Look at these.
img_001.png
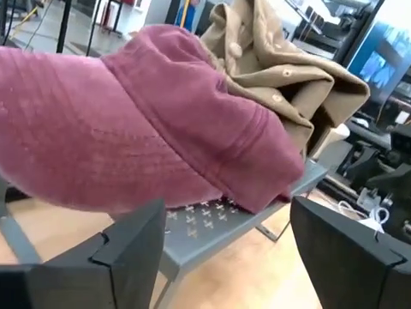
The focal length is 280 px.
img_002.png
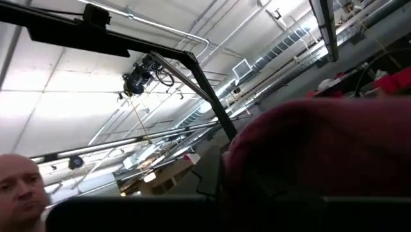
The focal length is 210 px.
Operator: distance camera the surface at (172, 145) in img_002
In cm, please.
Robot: 533.5 cm
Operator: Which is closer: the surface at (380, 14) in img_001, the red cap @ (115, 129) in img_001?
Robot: The red cap @ (115, 129) in img_001
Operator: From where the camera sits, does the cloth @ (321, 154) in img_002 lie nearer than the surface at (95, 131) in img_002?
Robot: Yep
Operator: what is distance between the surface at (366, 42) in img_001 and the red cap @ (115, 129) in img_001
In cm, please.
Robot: 119.7 cm
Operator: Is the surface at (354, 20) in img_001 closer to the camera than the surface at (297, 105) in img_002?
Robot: Nope
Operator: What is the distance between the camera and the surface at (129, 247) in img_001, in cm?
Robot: 6.6 cm
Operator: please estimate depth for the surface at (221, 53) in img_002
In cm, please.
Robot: 372.8 cm
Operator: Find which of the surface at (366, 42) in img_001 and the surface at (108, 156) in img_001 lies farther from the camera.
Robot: The surface at (366, 42) in img_001
